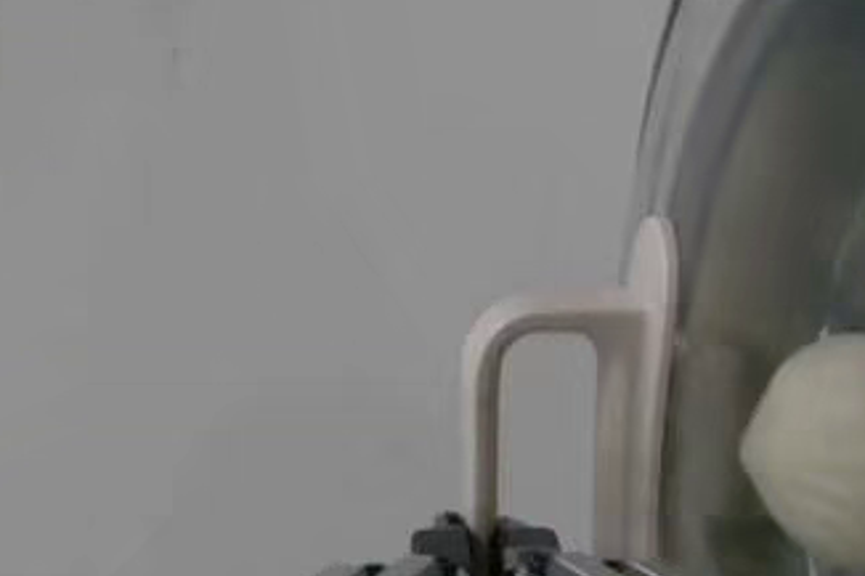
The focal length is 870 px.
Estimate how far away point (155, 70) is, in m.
0.489
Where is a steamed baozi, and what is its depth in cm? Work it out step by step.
Location: (847, 436)
Opposite edges: (846, 335), (846, 566)
Span in pixels = 566 - 335 = 231 px
Actual span ~ 7.4 cm
Depth = focal length * actual span / span in pixels = 870 * 7.4 / 231 = 27.9 cm
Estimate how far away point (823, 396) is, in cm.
27.9
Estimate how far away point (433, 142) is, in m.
0.501
